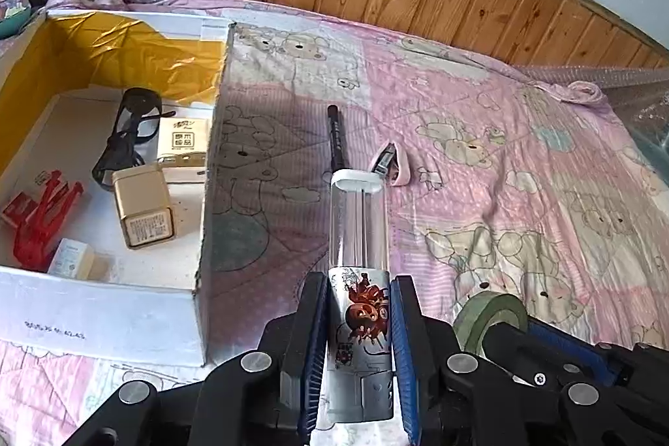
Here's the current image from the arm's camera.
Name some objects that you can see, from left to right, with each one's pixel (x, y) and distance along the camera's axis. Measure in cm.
red plastic toy: [33, 247], 25.0 cm
black sunglasses: [138, 106], 38.3 cm
small beige box: [141, 194], 29.2 cm
small beige box: [182, 142], 36.7 cm

